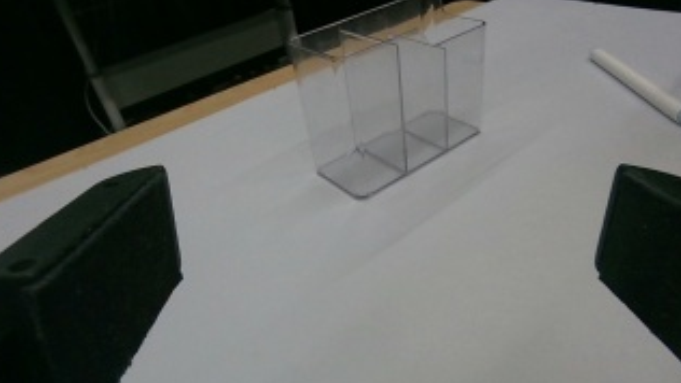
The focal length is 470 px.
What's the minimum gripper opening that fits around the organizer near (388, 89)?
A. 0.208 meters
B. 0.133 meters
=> B. 0.133 meters
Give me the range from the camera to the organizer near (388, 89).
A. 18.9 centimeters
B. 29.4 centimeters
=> B. 29.4 centimeters
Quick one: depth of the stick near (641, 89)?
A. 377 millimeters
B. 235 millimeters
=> A. 377 millimeters
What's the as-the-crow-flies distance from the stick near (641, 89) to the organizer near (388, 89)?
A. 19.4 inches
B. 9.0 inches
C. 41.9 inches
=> B. 9.0 inches
